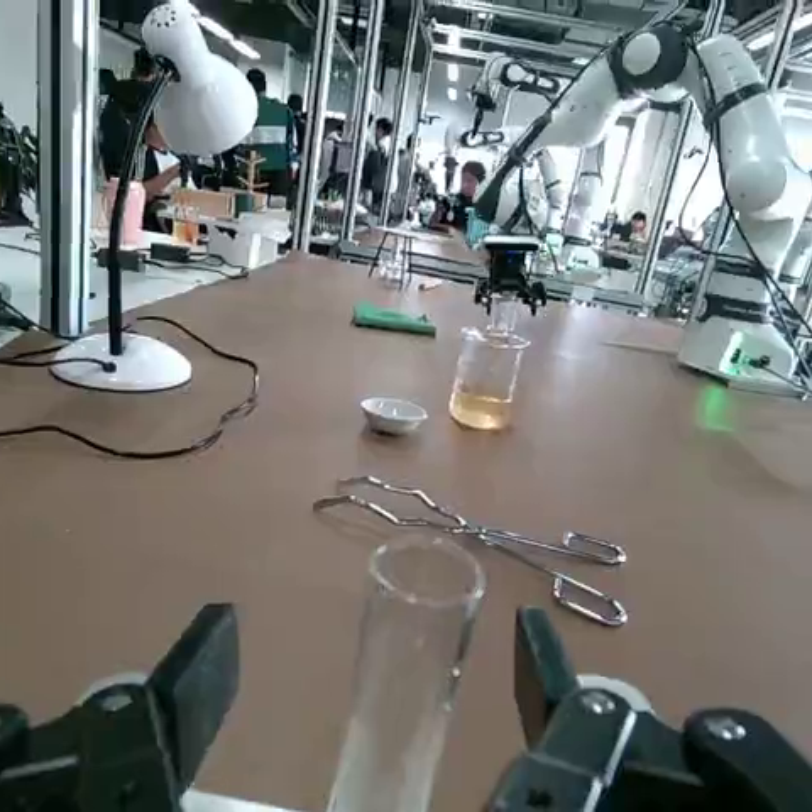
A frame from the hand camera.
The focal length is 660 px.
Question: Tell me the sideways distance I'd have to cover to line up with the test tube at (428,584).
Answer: Close to 11 millimetres right.

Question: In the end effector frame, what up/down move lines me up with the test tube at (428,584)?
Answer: Go 30 millimetres up.

